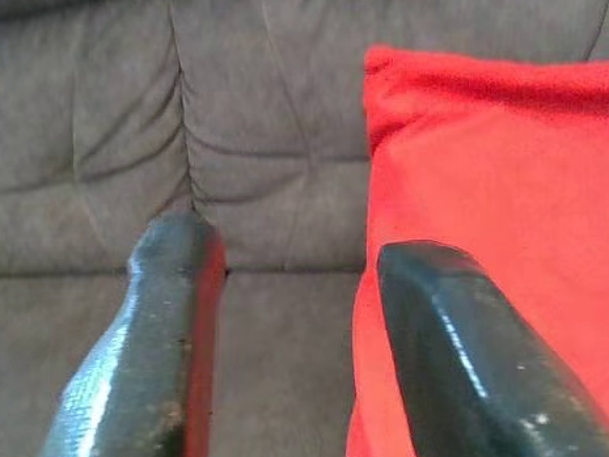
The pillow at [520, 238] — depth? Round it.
Approx. 39 centimetres
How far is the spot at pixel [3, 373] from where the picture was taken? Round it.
Approx. 53 centimetres
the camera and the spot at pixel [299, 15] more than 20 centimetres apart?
Yes
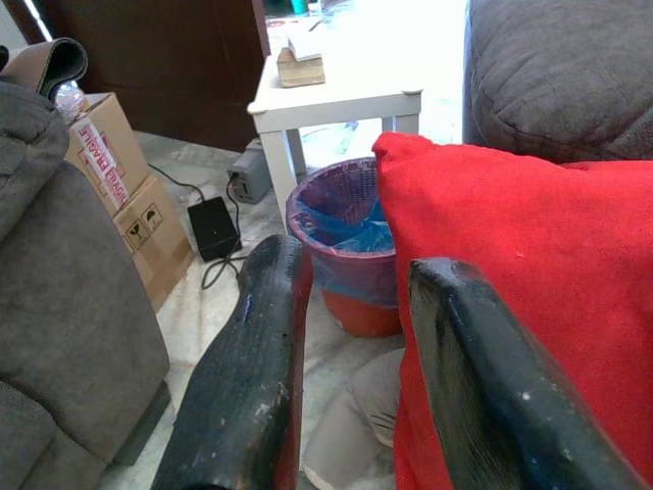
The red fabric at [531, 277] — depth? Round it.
Approx. 26 centimetres
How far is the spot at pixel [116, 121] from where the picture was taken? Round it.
Approx. 79 centimetres
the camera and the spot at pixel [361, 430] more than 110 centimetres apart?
No
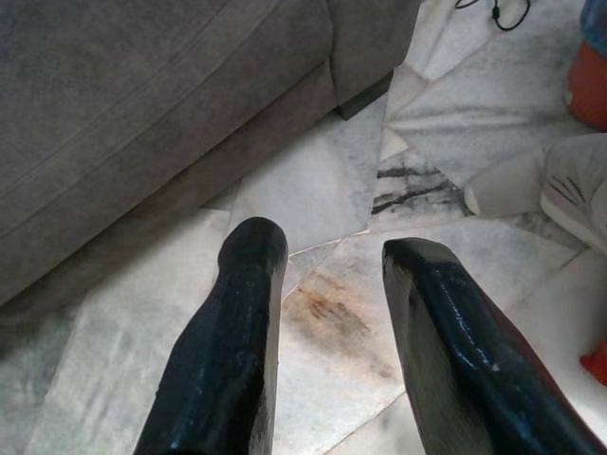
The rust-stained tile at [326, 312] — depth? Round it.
Approx. 69 centimetres
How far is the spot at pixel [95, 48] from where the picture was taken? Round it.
Approx. 44 centimetres
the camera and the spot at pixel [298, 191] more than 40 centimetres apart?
Yes
